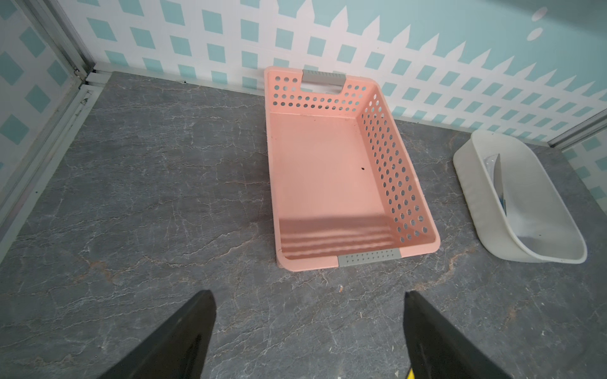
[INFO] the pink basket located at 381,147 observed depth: 38.0cm.
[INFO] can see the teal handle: No.
